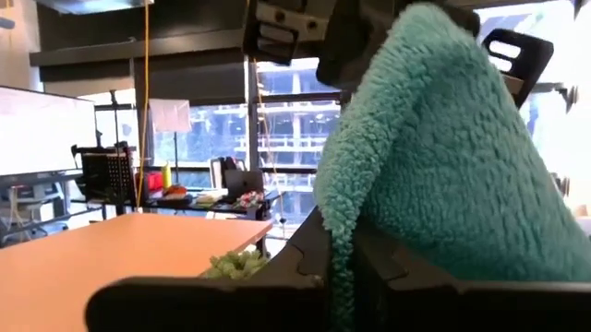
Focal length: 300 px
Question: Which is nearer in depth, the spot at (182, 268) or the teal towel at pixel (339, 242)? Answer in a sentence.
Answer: Between the spot at (182, 268) and the teal towel at pixel (339, 242), the one more in the foreground is the teal towel at pixel (339, 242).

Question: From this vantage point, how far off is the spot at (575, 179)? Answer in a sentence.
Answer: The camera is separated from the spot at (575, 179) by 274 centimeters.

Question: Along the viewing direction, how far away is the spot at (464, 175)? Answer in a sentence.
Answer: From where the picture was taken, the spot at (464, 175) is about 10 centimeters away.

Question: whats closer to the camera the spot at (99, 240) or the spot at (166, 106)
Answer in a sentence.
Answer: The spot at (99, 240) and the spot at (166, 106) differ in depth, and the closer of them is the spot at (99, 240).

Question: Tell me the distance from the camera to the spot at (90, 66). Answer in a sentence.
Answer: The spot at (90, 66) appears at a camera distance of 396 centimeters.

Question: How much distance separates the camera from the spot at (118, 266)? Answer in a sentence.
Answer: Looking through the camera, the spot at (118, 266) is about 84 centimeters away.

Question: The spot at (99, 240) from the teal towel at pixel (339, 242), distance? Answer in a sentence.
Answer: The distance separating the spot at (99, 240) and the teal towel at pixel (339, 242) is roughly 124 centimeters.

